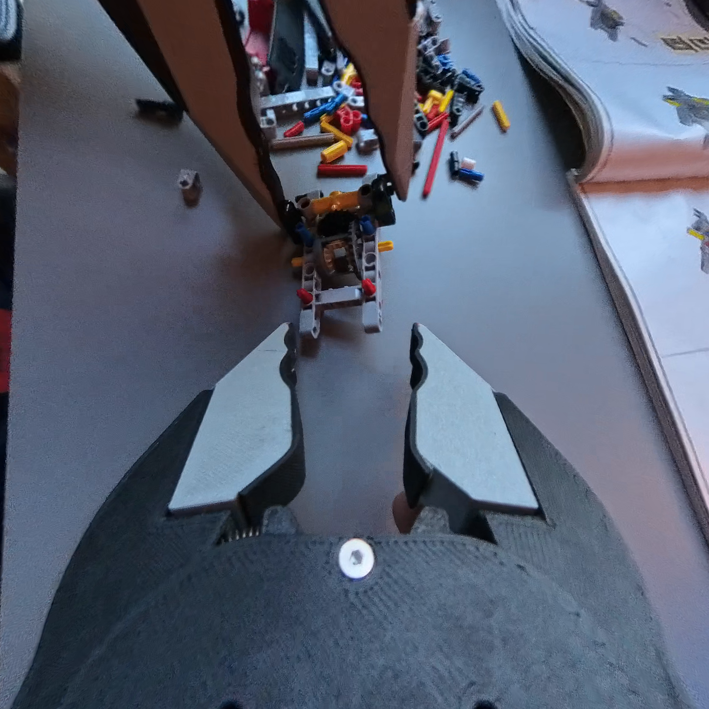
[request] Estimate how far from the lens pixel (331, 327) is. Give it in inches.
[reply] Maybe 6.4in.
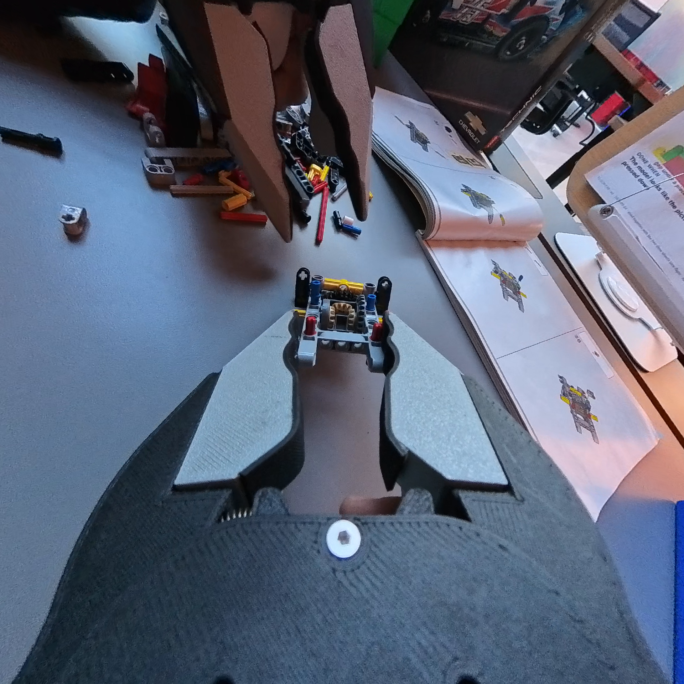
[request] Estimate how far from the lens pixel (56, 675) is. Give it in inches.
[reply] Maybe 1.5in.
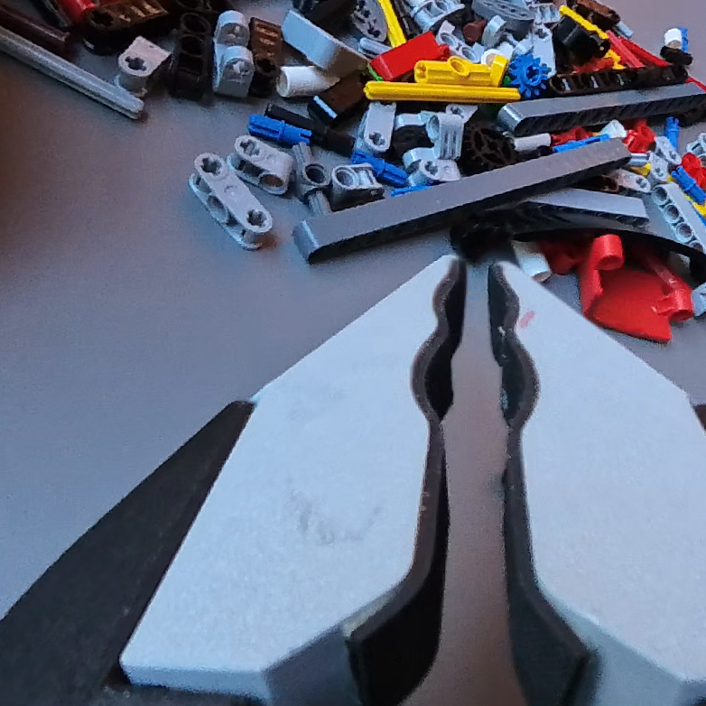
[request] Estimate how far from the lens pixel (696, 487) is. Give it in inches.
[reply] Maybe 3.1in.
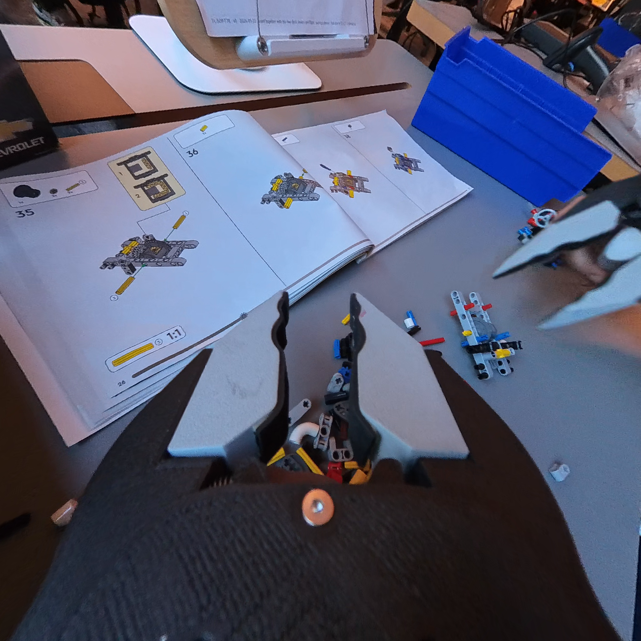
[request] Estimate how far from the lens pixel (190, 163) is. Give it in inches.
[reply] Maybe 9.5in.
